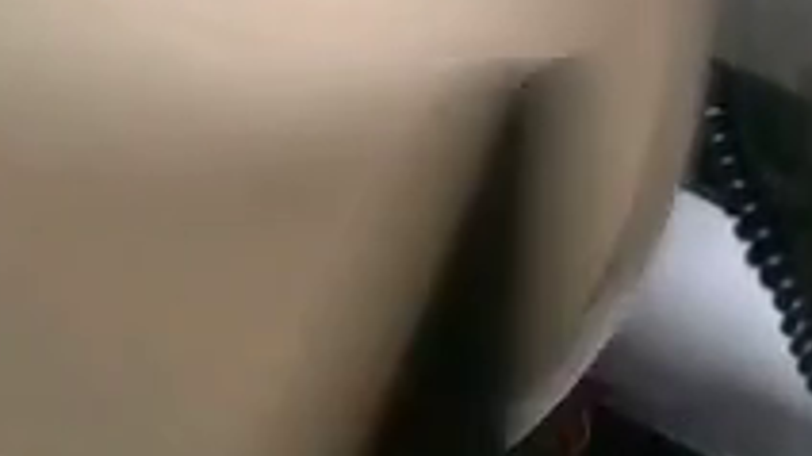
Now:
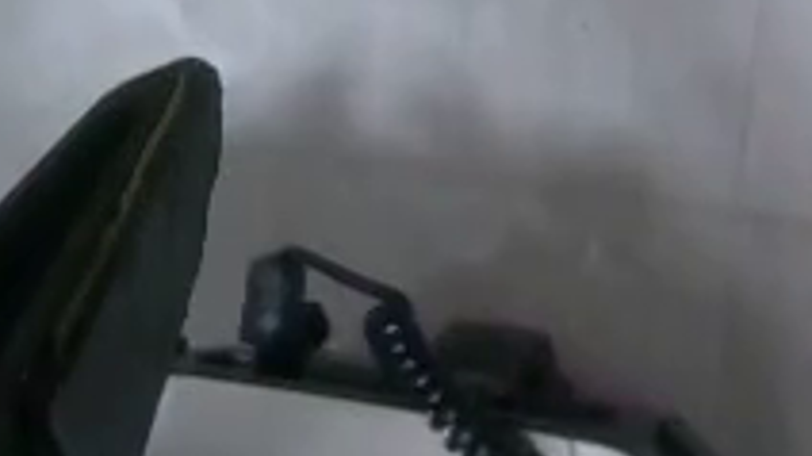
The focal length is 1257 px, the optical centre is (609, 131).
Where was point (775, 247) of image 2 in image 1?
out of view
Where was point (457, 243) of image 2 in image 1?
out of view
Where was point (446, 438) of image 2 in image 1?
[746, 243]
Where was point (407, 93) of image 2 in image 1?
out of view
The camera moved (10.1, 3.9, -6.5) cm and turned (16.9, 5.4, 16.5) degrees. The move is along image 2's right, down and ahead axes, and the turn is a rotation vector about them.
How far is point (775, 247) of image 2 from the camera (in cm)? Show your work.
In image 1: out of view, so can't triangulate
Estimated depth ≈ 71.6 cm
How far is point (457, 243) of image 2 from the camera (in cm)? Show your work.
In image 1: out of view, so can't triangulate
Estimated depth ≈ 75.8 cm
